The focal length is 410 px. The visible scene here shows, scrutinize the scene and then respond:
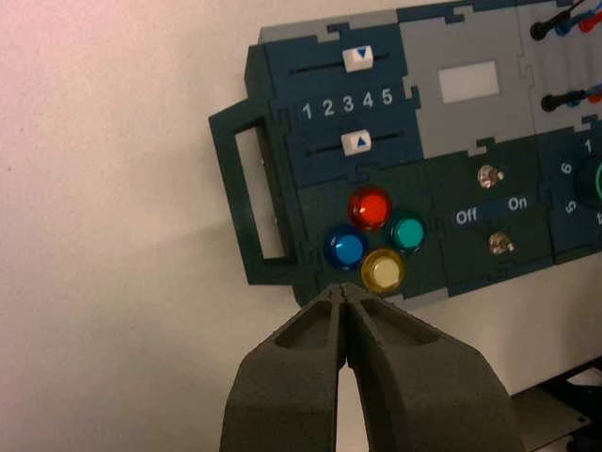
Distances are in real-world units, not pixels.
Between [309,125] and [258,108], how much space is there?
37 millimetres

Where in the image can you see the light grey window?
(467, 82)

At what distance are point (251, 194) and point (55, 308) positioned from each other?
188 mm

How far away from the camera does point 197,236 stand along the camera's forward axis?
35.9cm

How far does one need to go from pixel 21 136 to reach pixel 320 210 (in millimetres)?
247

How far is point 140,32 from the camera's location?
1.104 feet

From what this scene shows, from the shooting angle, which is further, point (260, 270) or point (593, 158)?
point (593, 158)

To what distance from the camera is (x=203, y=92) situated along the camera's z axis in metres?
0.350

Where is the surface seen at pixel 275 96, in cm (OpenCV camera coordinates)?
(-1.7, -8.8, 27.8)

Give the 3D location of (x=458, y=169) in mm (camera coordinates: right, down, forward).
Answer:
(121, -43, 307)

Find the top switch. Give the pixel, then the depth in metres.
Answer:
[488, 175], 0.307 metres

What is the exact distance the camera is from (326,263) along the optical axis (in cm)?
29.3

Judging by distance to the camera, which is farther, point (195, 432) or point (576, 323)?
point (576, 323)

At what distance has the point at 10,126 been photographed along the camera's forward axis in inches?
12.90

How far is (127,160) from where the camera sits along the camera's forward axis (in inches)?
13.57

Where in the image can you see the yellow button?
[382, 272]

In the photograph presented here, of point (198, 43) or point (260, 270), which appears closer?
point (260, 270)

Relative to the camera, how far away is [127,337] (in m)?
0.355

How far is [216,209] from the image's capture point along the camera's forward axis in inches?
14.17

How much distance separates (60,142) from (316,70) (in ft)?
0.709
